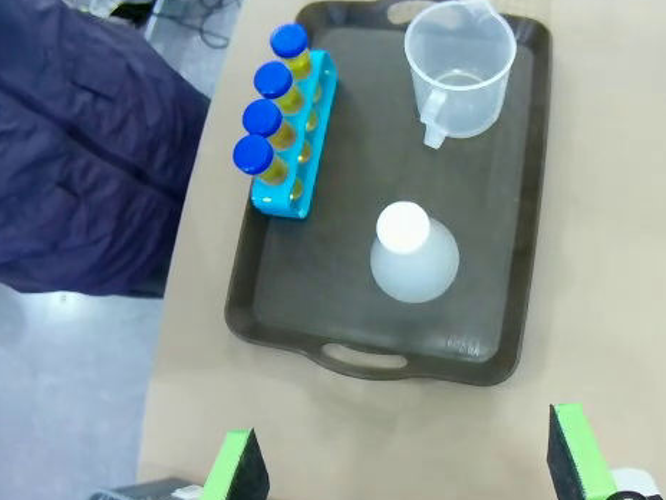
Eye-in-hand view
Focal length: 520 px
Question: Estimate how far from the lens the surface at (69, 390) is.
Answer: 159.9cm.

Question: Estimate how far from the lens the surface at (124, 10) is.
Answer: 172.4cm.

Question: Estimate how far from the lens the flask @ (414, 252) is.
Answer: 38.3cm.

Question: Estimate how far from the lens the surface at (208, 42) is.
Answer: 172.4cm.

